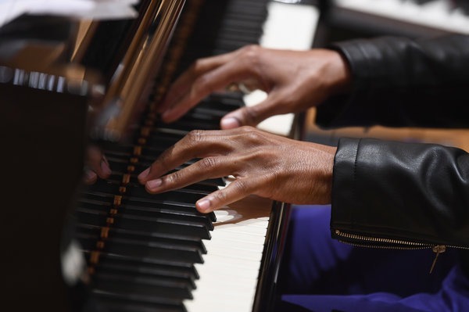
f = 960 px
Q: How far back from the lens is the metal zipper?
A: 0.872 metres
